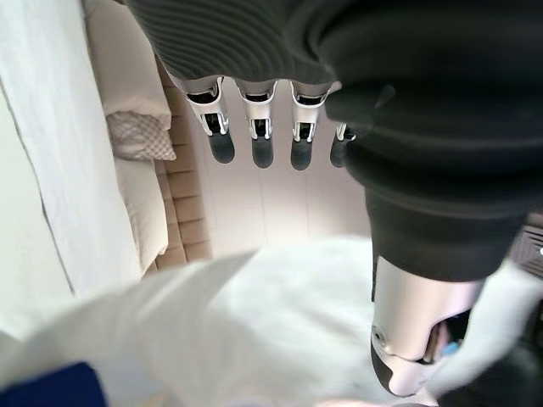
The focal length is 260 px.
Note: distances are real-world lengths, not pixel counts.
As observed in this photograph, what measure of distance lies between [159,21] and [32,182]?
869 millimetres

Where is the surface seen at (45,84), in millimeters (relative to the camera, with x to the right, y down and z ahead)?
(-683, -391, 779)

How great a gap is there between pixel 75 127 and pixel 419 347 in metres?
1.172

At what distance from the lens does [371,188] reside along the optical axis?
0.064 m

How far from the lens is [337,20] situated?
0.176 ft

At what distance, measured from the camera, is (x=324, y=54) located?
0.203 ft

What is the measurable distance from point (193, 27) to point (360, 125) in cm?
5.3

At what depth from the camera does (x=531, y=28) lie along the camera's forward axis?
39 mm

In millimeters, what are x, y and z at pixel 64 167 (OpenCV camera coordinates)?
(-666, -155, 835)

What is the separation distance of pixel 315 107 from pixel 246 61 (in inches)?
3.02

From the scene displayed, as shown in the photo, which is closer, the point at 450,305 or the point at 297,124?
the point at 450,305

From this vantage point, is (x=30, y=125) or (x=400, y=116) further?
(x=30, y=125)

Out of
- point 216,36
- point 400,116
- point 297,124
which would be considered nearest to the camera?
point 400,116

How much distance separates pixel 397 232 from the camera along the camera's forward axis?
0.065 metres

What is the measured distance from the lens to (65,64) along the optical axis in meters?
0.898

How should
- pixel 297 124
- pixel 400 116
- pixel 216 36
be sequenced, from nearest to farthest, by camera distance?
pixel 400 116 → pixel 216 36 → pixel 297 124

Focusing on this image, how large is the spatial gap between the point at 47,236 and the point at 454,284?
94.2 centimetres

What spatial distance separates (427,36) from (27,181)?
0.912 metres

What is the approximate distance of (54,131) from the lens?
801 millimetres

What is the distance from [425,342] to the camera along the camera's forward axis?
0.245 ft

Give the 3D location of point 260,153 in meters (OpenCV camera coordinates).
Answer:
(-0.012, -0.045, 0.185)

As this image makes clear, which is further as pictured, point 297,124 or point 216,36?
point 297,124

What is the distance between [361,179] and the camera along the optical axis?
0.065m
